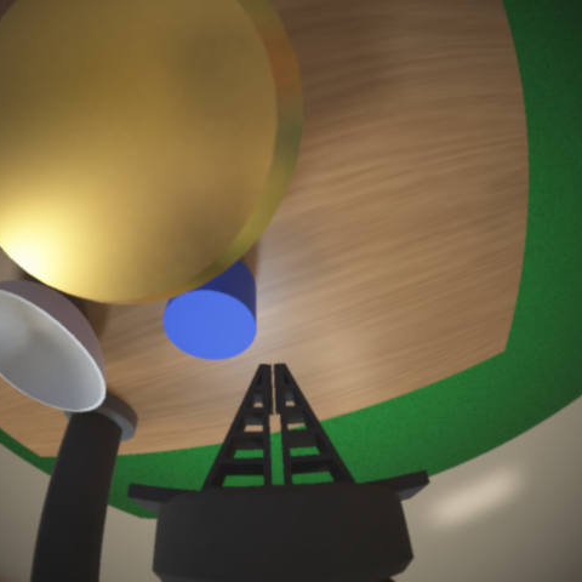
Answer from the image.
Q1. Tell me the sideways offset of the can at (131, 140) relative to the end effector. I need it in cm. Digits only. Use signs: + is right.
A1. -1.9

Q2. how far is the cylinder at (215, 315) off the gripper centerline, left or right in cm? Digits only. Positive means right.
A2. -3.0

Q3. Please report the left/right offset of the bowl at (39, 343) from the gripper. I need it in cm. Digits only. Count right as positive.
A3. -21.2

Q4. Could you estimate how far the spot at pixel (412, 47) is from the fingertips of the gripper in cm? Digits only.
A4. 18.6

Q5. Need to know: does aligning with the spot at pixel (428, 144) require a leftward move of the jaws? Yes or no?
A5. No.

